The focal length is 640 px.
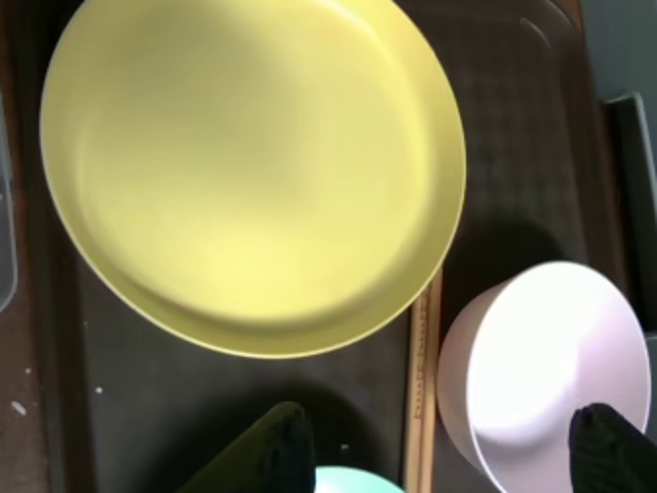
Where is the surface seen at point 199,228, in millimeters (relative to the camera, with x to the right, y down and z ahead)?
(-53, -8, 283)

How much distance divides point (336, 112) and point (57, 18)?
122 mm

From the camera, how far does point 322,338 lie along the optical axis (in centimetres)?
28.7

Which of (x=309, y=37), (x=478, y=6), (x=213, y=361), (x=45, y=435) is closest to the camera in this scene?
(x=45, y=435)

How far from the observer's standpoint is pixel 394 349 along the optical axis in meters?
0.31

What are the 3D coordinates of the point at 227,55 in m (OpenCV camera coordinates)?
(-0.044, -0.086, 0.292)

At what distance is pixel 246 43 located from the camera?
296 mm

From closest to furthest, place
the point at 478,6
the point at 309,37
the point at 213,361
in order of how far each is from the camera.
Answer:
the point at 213,361, the point at 309,37, the point at 478,6

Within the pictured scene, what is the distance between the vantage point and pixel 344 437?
29.9 cm

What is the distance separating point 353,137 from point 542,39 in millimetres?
151

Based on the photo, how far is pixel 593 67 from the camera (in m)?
0.38

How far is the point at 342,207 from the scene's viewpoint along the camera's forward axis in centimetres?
30.8

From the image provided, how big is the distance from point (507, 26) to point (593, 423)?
327 millimetres

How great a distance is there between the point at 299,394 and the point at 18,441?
106 millimetres

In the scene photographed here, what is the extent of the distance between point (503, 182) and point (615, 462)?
292mm

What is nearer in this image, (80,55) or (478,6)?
(80,55)

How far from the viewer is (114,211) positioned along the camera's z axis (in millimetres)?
269

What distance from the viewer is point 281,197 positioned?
298mm

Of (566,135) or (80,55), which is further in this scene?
(566,135)

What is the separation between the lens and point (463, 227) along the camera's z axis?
336 mm

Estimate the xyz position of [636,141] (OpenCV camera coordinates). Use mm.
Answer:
(188, -64, 361)

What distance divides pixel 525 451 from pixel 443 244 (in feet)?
0.41
